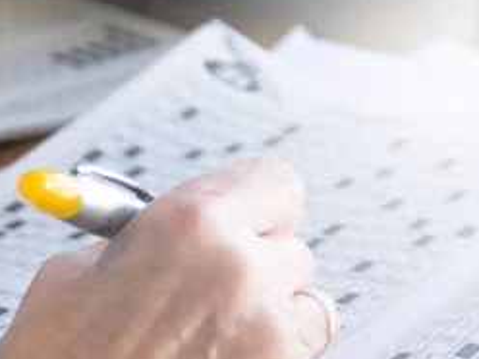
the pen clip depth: 632 mm
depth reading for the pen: 611 mm
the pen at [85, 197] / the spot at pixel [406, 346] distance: 115 mm
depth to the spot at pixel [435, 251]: 685 mm
